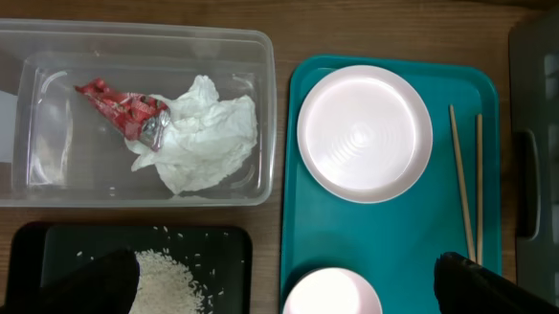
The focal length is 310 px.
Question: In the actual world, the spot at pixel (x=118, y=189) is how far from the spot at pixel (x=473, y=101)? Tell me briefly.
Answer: ~51.0 cm

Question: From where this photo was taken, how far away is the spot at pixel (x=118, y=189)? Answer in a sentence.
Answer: That's 40.3 cm.

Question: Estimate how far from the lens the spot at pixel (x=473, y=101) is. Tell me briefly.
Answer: Approximately 44.8 cm.

